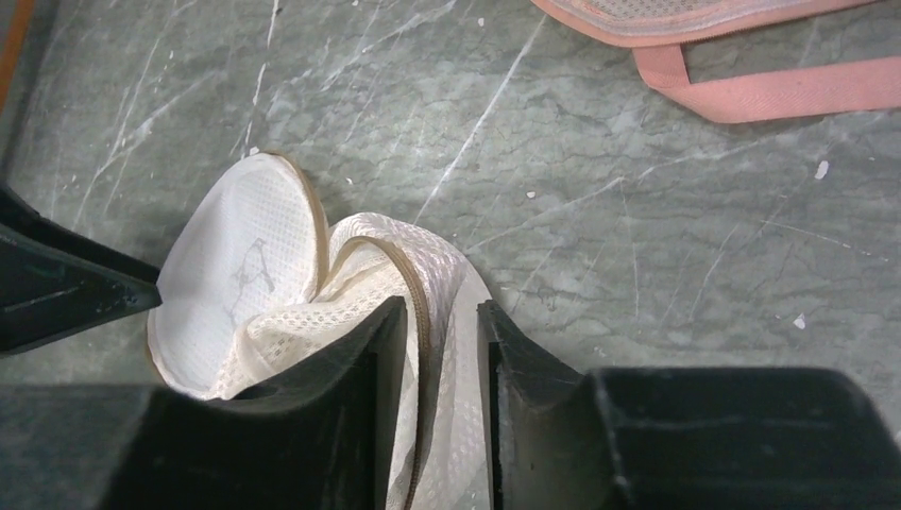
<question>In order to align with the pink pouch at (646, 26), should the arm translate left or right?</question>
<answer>Right</answer>
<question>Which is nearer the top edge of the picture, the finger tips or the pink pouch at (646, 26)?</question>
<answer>The pink pouch at (646, 26)</answer>
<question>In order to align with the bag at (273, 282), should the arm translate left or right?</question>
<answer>Left</answer>
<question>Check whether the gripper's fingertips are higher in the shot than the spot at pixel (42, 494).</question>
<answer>Yes</answer>
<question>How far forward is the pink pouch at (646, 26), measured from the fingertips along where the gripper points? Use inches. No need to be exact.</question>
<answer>5 inches</answer>
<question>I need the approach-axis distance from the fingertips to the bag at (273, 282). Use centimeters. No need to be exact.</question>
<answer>8 centimeters</answer>
